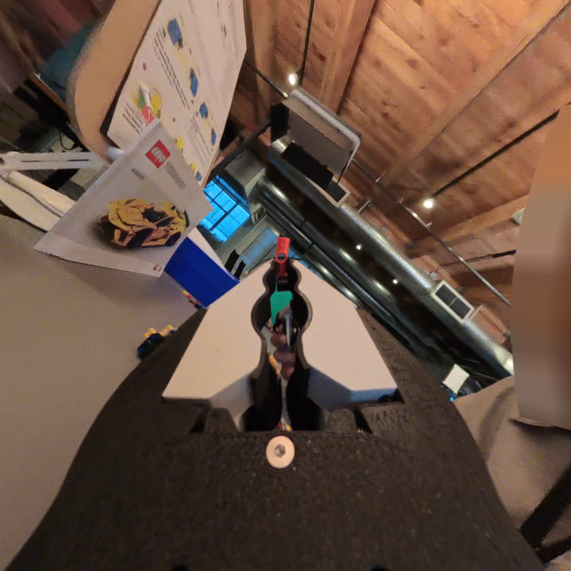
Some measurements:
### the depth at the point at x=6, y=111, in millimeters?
2161 mm.

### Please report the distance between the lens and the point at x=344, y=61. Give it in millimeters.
2536 mm.

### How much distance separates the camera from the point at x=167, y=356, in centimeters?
7.5 cm.

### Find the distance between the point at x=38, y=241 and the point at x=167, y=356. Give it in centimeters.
29.0 cm.

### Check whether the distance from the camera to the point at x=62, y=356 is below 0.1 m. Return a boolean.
False

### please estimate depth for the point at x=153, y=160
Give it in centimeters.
29.1 cm.

